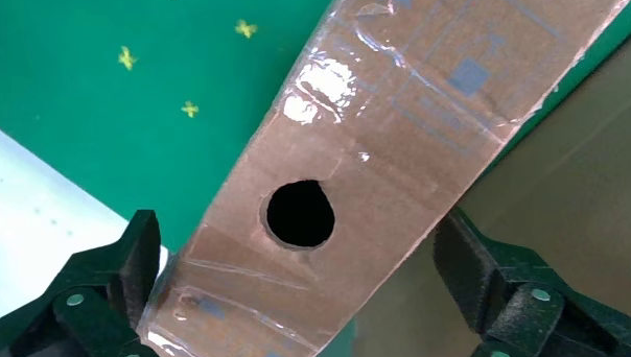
**For this image, determine the depth of the spot at pixel (97, 329).**
8.8 cm.

**Report the depth value at the spot at pixel (6, 94).**
40.4 cm.

**Depth reading at the spot at pixel (142, 135)?**
41.4 cm.

